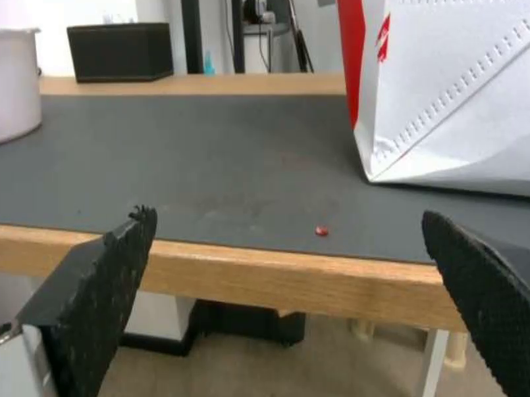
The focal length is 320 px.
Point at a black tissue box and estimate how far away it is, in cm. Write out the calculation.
Pixel: (124, 52)
Edges: (71, 55), (170, 50)
Size in pixels = sqrt((170 - 71)**2 + (55 - 50)**2) = 99 px
Physical size ~ 22.8 cm
Depth = focal length * physical size / size in pixels = 320 * 22.8 / 99 = 73.7 cm
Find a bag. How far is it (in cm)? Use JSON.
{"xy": [462, 73], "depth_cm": 22.1}
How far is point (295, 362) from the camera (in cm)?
113.8
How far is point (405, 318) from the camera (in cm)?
20.0
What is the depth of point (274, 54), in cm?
203.8
